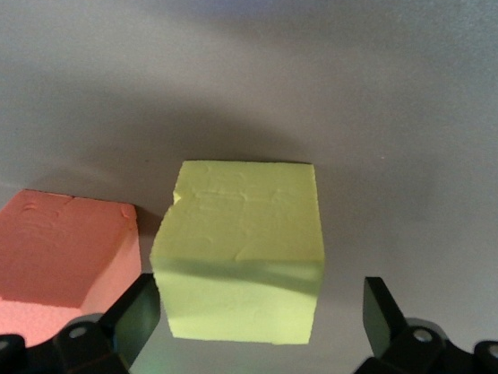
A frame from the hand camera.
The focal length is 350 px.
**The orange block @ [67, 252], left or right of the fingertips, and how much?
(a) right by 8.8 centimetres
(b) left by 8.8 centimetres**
(b) left by 8.8 centimetres

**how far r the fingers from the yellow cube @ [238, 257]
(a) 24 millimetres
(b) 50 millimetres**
(b) 50 millimetres

